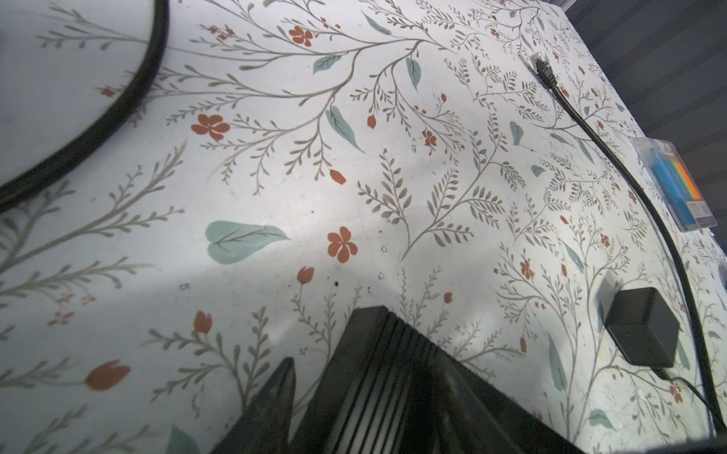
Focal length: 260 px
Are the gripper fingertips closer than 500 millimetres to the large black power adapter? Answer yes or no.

Yes

